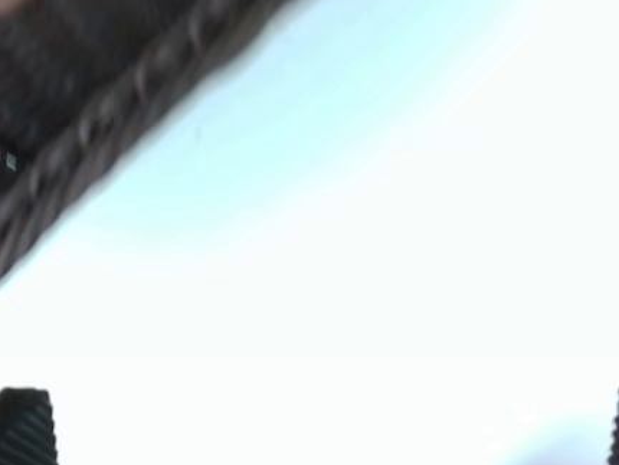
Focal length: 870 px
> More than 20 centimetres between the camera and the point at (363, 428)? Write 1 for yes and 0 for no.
1
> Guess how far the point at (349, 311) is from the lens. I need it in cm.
30.4 centimetres
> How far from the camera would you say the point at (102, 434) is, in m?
0.345 metres
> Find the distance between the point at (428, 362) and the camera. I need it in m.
0.301 metres
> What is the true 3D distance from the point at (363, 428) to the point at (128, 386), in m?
0.091 metres
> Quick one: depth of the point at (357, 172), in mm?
291 millimetres
